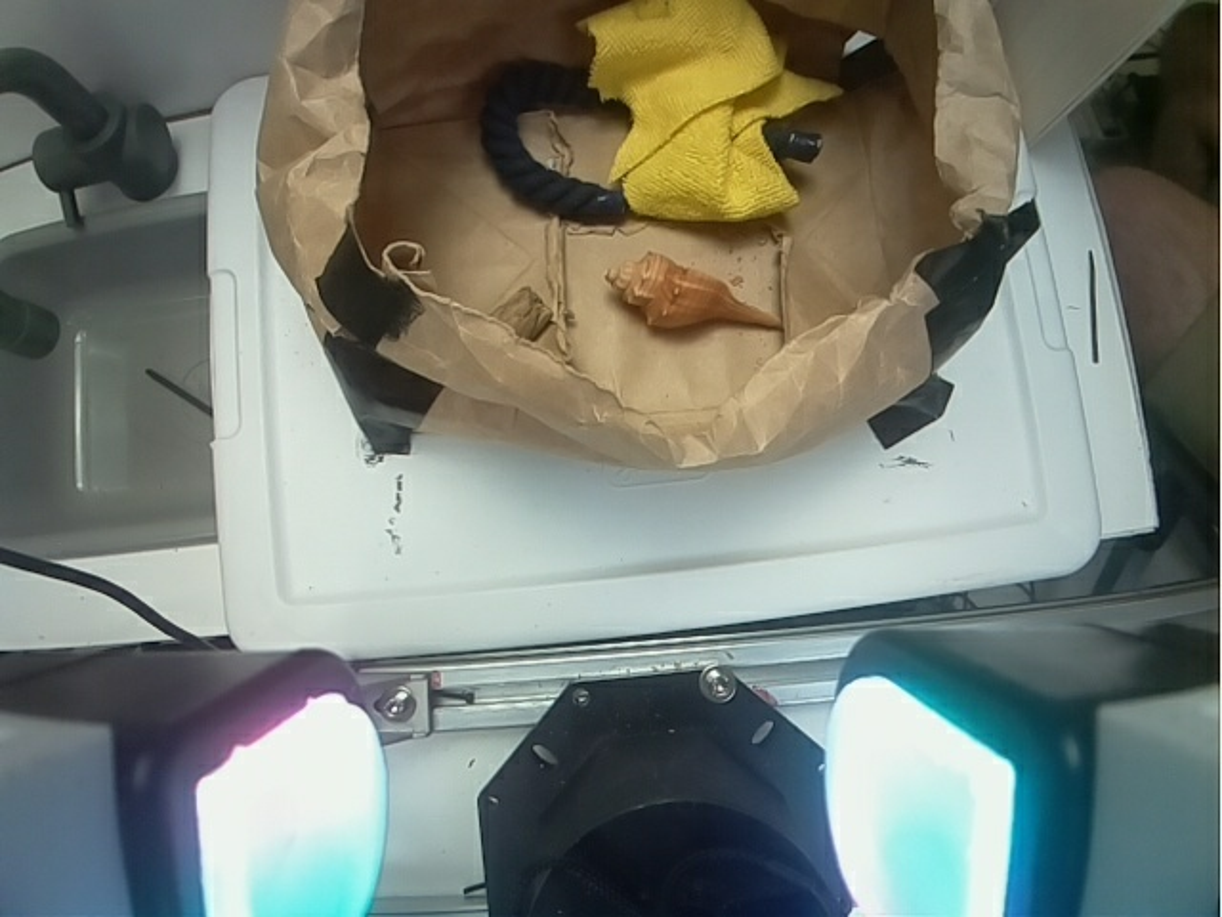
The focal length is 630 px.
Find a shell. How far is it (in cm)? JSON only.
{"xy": [688, 293], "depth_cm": 26.4}
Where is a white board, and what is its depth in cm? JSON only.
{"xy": [671, 535], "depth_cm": 27.9}
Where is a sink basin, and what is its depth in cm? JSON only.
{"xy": [115, 383], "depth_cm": 37.2}
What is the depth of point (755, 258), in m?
0.29
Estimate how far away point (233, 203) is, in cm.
30.7
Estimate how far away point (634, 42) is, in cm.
25.6
